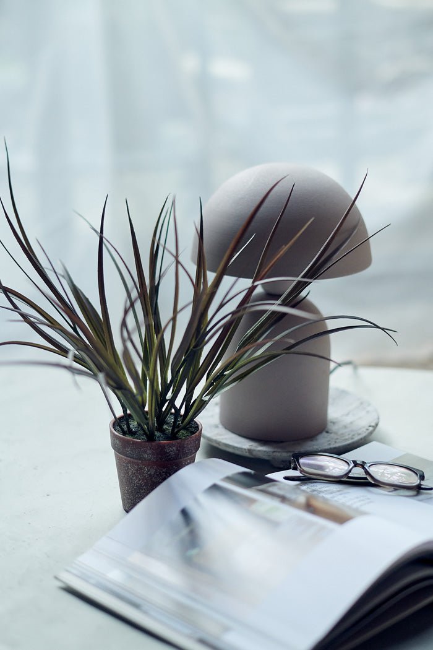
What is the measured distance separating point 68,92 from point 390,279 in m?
1.00

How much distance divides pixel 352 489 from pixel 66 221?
129cm

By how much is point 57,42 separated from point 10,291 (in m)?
1.25

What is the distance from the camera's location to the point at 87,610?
1.86 ft

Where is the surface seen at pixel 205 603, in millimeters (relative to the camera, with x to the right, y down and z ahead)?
(-9, 216, 508)

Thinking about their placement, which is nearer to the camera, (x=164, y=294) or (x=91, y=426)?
(x=91, y=426)

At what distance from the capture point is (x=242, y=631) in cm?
48

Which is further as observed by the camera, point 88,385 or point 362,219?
point 88,385

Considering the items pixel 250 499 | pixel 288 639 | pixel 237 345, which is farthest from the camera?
pixel 237 345

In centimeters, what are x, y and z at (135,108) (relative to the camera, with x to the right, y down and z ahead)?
(-22, -59, 180)

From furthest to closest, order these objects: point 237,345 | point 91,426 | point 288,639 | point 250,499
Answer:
point 91,426
point 237,345
point 250,499
point 288,639

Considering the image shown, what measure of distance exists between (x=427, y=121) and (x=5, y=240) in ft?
3.66

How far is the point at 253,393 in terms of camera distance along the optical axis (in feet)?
2.80

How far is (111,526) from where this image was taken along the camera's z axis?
0.71 m

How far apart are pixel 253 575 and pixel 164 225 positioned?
1397mm

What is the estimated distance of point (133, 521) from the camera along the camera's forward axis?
602 millimetres

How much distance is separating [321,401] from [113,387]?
0.35 meters

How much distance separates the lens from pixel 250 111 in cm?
176

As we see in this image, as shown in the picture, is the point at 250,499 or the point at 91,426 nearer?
the point at 250,499

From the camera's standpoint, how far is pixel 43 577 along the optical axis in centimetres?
62

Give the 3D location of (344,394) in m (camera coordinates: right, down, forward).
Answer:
(0.20, 0.11, 1.04)

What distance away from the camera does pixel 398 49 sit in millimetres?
1640

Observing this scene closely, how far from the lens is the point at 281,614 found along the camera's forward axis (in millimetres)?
479
